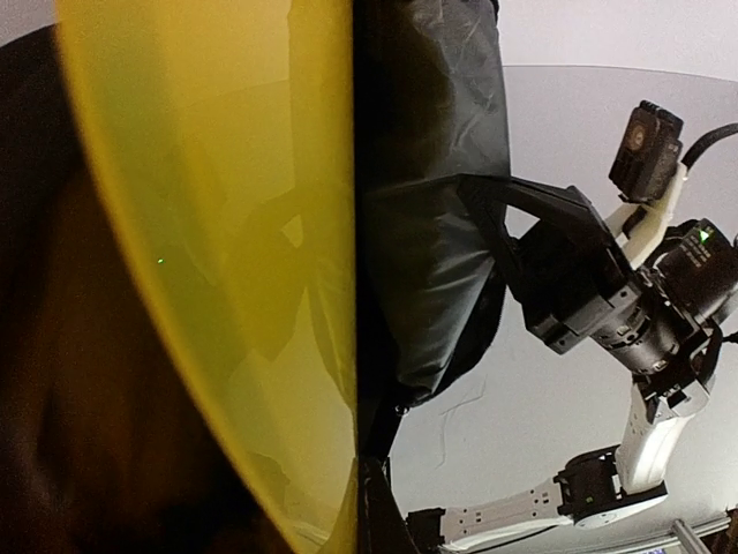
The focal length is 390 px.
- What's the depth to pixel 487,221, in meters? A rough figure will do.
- The camera is 0.21 meters from pixel 487,221.
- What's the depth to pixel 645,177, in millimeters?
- I'd say 169 millimeters.
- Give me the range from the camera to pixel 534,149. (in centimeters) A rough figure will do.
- Looks like 65 centimeters.
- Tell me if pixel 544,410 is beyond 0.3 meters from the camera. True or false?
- true
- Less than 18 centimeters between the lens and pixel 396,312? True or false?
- false
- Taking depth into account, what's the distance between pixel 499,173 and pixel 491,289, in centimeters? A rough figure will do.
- Close to 7 centimeters.
